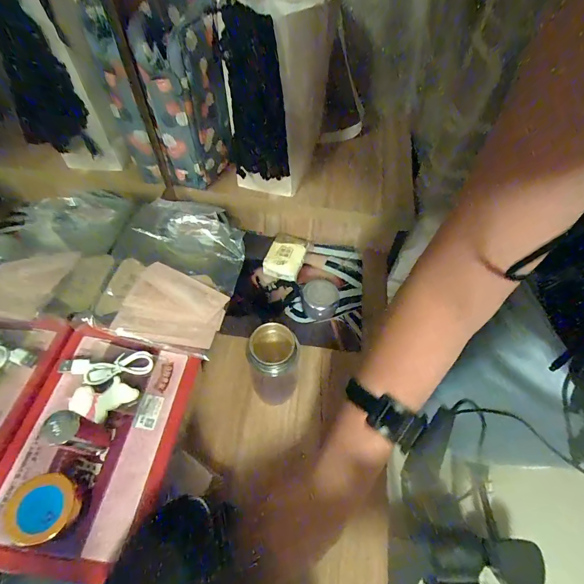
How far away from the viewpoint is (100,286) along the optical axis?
381 mm

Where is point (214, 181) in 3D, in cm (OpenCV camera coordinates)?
(-12.0, -17.2, 52.5)

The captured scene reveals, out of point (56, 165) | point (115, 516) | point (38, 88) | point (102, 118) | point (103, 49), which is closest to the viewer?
point (115, 516)

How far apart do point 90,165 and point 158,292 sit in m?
0.308

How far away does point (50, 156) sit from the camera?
0.513 meters

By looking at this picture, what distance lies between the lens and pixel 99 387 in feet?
1.051

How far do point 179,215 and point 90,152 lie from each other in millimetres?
221

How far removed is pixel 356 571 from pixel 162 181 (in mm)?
553

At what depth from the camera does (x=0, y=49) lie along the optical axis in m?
0.361

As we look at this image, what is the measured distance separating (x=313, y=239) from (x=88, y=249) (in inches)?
13.20

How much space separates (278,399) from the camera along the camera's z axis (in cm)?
43.8

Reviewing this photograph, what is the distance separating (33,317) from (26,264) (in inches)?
3.17

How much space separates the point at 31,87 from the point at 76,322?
308 millimetres

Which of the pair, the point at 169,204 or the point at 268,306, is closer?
the point at 169,204

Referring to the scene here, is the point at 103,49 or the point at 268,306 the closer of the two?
the point at 103,49

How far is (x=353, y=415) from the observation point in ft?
1.396

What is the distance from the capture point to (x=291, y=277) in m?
0.525

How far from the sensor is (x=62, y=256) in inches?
15.71

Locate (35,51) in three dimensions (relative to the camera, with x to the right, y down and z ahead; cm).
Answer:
(-28.1, -26.3, 36.9)

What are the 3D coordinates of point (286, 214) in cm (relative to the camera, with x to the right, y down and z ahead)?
(-0.9, -12.7, 55.4)

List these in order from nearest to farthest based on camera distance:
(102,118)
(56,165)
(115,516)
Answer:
(115,516) < (102,118) < (56,165)

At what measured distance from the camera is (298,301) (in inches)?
20.21
